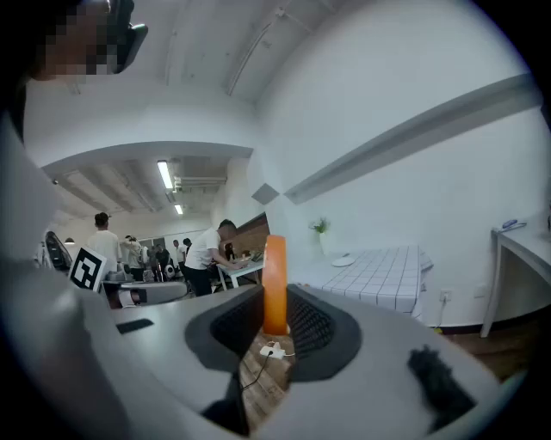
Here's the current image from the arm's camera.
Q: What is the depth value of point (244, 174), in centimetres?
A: 234.2
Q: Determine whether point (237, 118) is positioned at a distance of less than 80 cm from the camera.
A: no
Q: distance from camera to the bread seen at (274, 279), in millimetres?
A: 108
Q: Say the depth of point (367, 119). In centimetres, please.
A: 59.9
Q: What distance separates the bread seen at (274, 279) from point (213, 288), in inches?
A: 136.0
